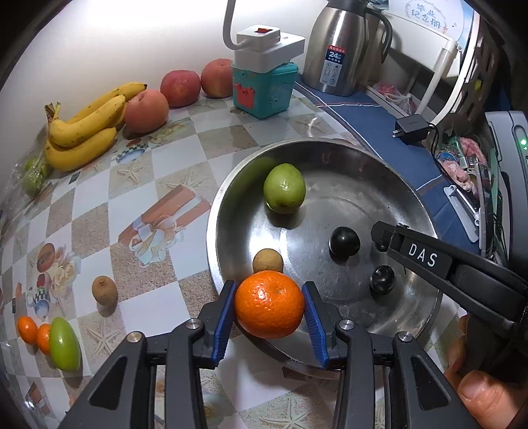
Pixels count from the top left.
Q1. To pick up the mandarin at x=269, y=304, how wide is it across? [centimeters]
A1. 3.8 centimeters

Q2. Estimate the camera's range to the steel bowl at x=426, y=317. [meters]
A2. 0.127 meters

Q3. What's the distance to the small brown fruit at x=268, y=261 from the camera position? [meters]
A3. 0.150 meters

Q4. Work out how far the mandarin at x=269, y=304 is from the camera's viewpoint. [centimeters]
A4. 9.5 centimeters

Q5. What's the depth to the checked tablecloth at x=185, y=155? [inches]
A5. 8.6 inches

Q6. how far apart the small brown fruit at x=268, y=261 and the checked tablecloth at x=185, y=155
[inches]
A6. 6.6 inches

